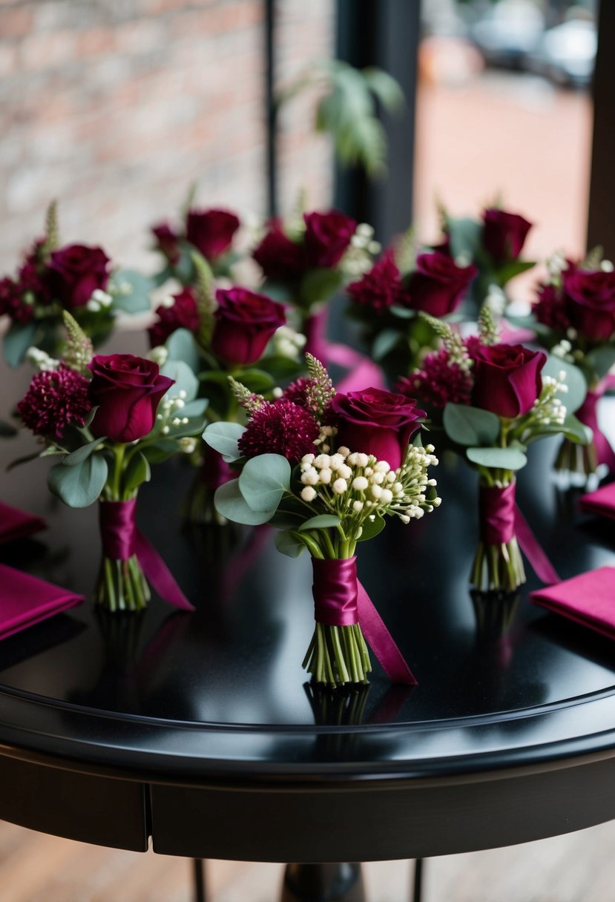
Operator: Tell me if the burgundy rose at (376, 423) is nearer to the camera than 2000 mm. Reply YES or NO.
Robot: YES
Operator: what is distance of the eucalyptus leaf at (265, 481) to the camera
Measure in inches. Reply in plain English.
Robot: In this image, the depth of the eucalyptus leaf at (265, 481) is roughly 41.1 in.
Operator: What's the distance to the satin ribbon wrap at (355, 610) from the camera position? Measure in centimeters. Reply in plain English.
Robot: From where the picture was taken, the satin ribbon wrap at (355, 610) is about 109.1 cm away.
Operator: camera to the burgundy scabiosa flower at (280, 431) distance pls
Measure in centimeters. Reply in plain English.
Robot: The depth of the burgundy scabiosa flower at (280, 431) is 106.0 cm.
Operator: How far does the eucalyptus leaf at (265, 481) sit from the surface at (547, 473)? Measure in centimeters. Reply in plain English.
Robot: Taking depth into account, the surface at (547, 473) and the eucalyptus leaf at (265, 481) are 44.6 cm apart.
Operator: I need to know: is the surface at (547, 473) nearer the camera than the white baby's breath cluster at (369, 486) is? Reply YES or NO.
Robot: NO
